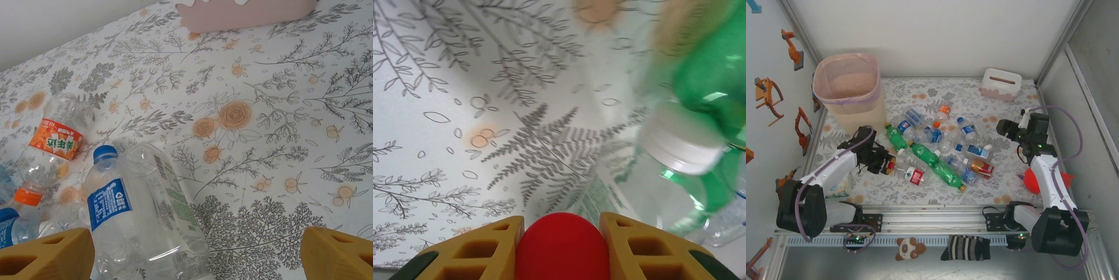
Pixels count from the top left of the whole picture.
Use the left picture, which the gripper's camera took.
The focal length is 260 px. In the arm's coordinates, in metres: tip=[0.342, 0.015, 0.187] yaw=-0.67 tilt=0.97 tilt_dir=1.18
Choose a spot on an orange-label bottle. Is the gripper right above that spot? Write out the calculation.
Orange-label bottle: pixel (53, 138)
Going straight down, the gripper lands at: (266, 258)
Error right in the picture ≈ -0.248 m
Error up in the picture ≈ 0.148 m
Picture right, in the arm's axes = (cos(yaw), sin(yaw)) = (cos(-0.67), sin(-0.67)) = (0.784, -0.621)
Picture up, in the arm's axes = (-sin(yaw), cos(yaw)) = (0.621, 0.784)
Move = error right × picture right + error up × picture up = -0.248 × (0.784, -0.621) + 0.148 × (0.621, 0.784) = (-0.103, 0.270) m
New position = tip + move = (0.342, 0.015) + (-0.103, 0.270) = (0.239, 0.285) m
Length of the move = √((-0.103)² + 0.270²) = 0.289 m
Lined up (within 0.02 m)? 0.289 ≥ 0.02, so no
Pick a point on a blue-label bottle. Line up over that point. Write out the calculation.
Blue-label bottle: pixel (110, 205)
Going straight down, the gripper lands at: (266, 258)
Error right in the picture ≈ -0.137 m
Error up in the picture ≈ 0.049 m
Picture right, in the arm's axes = (cos(yaw), sin(yaw)) = (cos(-0.67), sin(-0.67)) = (0.784, -0.621)
Picture up, in the arm's axes = (-sin(yaw), cos(yaw)) = (0.621, 0.784)
Move = error right × picture right + error up × picture up = -0.137 × (0.784, -0.621) + 0.049 × (0.621, 0.784) = (-0.077, 0.123) m
New position = tip + move = (0.342, 0.015) + (-0.077, 0.123) = (0.265, 0.138) m
Length of the move = √((-0.077)² + 0.123²) = 0.145 m
Lined up to begin with (within 0.02 m)? 0.145 ≥ 0.02, so no
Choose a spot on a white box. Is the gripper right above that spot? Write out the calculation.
White box: pixel (246, 6)
Going straight down, the gripper lands at: (266, 258)
Error right in the picture ≈ 0.019 m (measured parallel to the ground, though from here the point appears left of the landing spot)
Error up in the picture ≈ 0.284 m
Picture right, in the arm's axes = (cos(yaw), sin(yaw)) = (cos(-0.67), sin(-0.67)) = (0.784, -0.621)
Picture up, in the arm's axes = (-sin(yaw), cos(yaw)) = (0.621, 0.784)
Move = error right × picture right + error up × picture up = 0.019 × (0.784, -0.621) + 0.284 × (0.621, 0.784) = (0.191, 0.211) m
New position = tip + move = (0.342, 0.015) + (0.191, 0.211) = (0.533, 0.226) m
Length of the move = √(0.191² + 0.211²) = 0.285 m
Lined up (within 0.02 m)? 0.285 ≥ 0.02, so no
